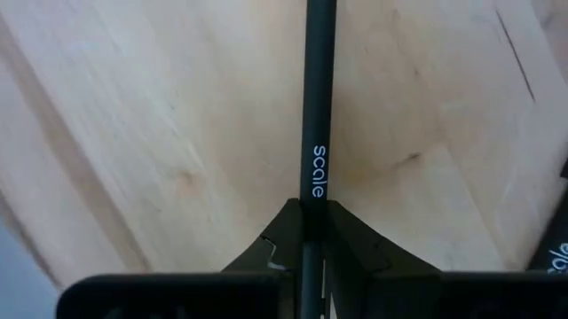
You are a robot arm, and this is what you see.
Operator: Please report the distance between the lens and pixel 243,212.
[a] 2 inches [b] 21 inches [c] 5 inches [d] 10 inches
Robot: c
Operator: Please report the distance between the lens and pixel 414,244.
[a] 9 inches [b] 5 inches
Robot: b
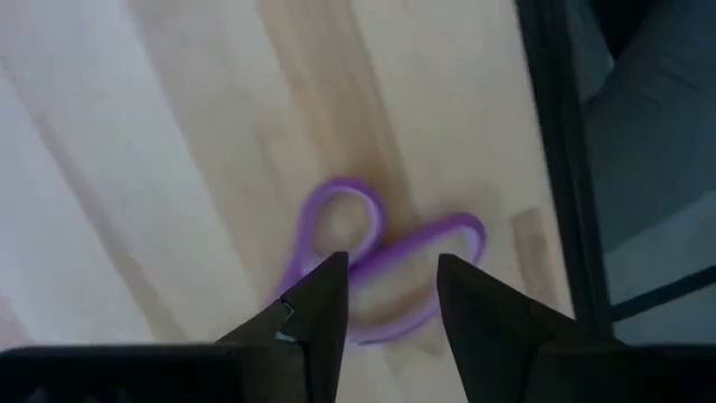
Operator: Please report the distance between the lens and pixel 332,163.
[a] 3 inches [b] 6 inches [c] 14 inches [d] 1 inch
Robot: b
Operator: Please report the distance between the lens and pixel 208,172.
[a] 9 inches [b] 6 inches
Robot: b
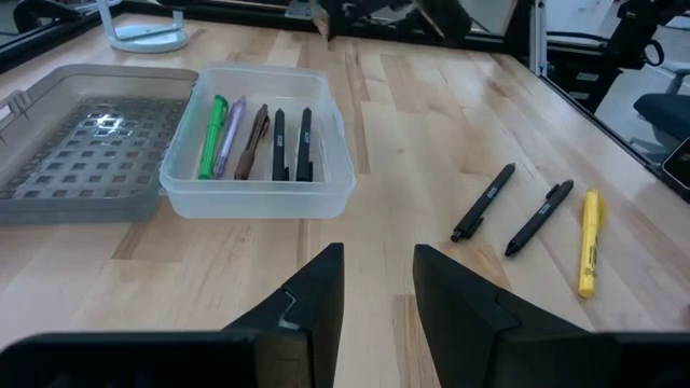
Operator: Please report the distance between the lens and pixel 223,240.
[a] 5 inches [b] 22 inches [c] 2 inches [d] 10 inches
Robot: d
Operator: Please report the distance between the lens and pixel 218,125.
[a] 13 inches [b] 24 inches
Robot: a
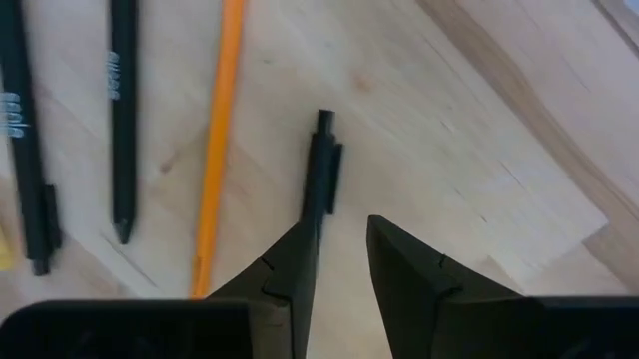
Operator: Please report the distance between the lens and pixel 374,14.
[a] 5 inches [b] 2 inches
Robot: a
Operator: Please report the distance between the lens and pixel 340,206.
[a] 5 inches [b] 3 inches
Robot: a
